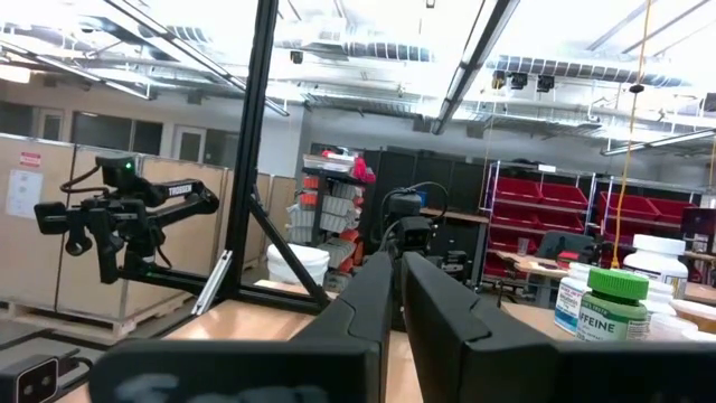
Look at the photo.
In the depth comparison of the spot at pixel (566, 326) and the spot at pixel (279, 300), the closer one is the spot at pixel (566, 326).
From the lens, the spot at pixel (549, 176) is about 4.34 meters away.
The spot at pixel (312, 244) is at a depth of 2.78 meters.
The spot at pixel (533, 354) is at a depth of 0.04 meters.
